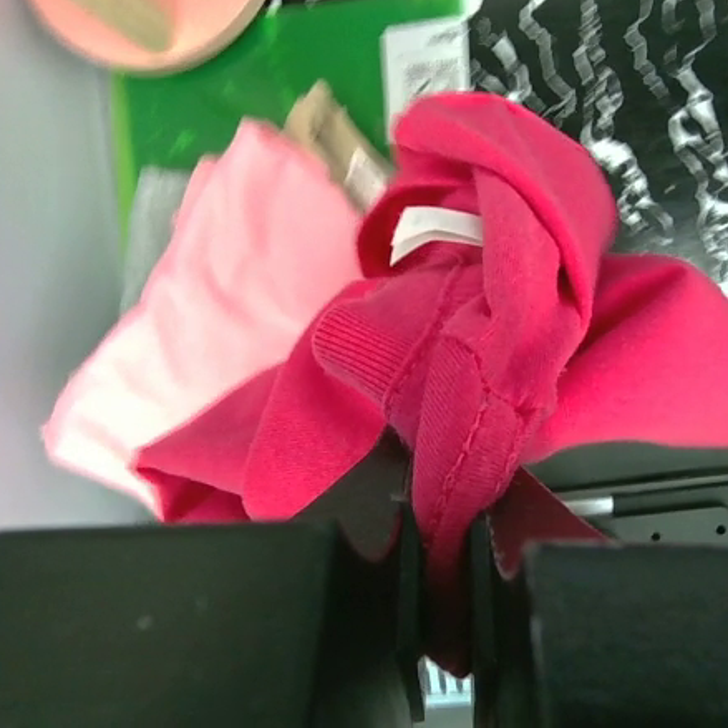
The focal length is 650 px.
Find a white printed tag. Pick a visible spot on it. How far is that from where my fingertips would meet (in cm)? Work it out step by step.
Where the fingertips would meet: pixel (450, 420), depth ~ 14.9 cm
White printed tag: pixel (425, 52), depth ~ 40.3 cm
Ahead = object depth - fingertip depth = 40.3 - 14.9 = 25.4 cm
Right of the fingertips ~ -1.9 cm
Down from the fingertips ~ -19.7 cm
Distance = sqrt(ahead**2 + right**2 + down**2) = sqrt(25.4**2 + (-1.9)**2 + (-19.7)**2) = 32.2 cm
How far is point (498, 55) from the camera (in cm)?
41.0
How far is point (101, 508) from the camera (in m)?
0.434
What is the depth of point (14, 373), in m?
0.372
